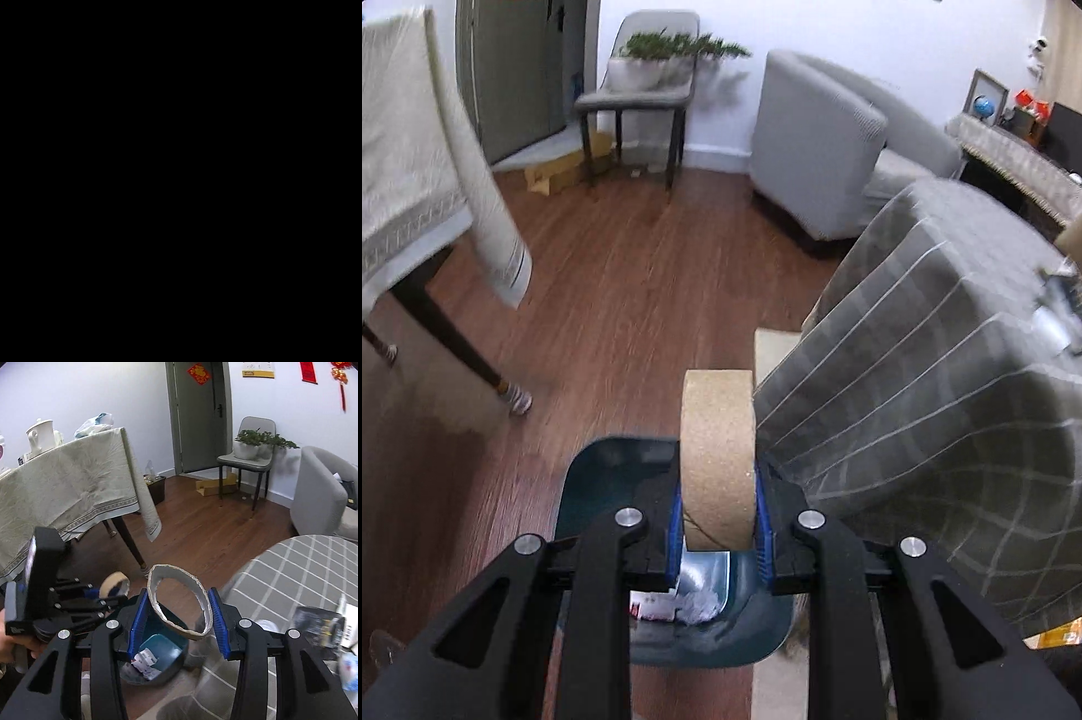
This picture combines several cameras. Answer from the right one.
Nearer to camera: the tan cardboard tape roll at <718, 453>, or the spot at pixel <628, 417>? It looks like the tan cardboard tape roll at <718, 453> is nearer.
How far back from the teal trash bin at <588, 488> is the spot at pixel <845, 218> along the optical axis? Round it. By about 56 cm.
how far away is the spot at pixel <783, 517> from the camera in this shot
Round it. That's 8 cm.
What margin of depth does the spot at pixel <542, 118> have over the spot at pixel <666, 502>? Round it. Close to 159 cm.
